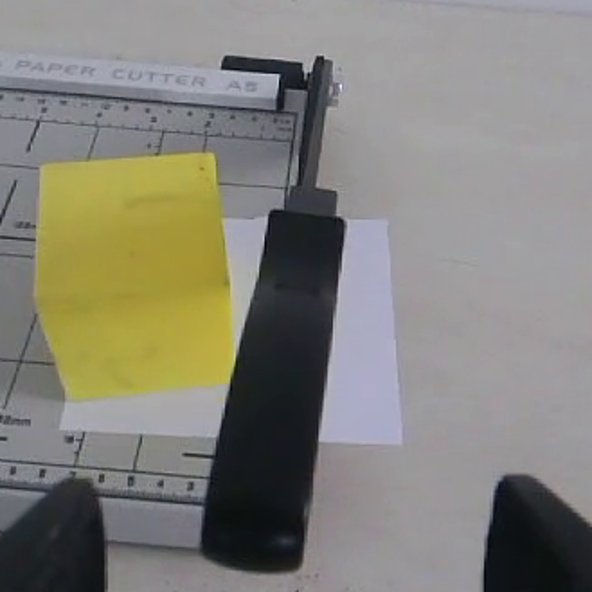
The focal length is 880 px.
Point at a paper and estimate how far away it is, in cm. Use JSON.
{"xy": [134, 299], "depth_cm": 27.8}
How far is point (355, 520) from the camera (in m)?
0.33
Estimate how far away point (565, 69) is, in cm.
50.6
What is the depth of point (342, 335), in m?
0.38
